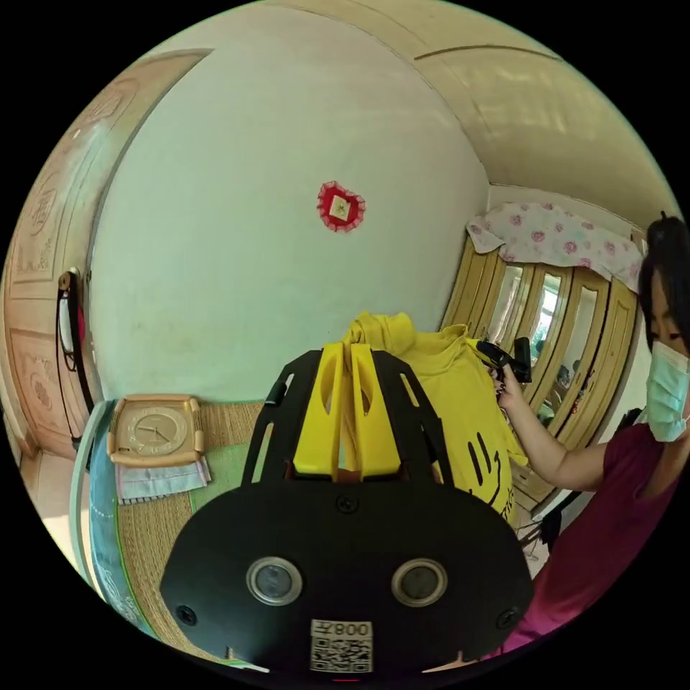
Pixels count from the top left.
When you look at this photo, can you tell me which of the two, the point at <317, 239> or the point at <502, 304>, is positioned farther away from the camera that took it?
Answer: point at <502, 304>
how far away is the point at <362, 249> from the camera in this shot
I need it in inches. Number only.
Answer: 43.5
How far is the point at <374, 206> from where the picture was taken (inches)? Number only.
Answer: 39.9
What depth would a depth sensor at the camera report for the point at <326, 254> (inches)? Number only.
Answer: 39.0
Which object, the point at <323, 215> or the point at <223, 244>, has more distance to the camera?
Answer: point at <323, 215>
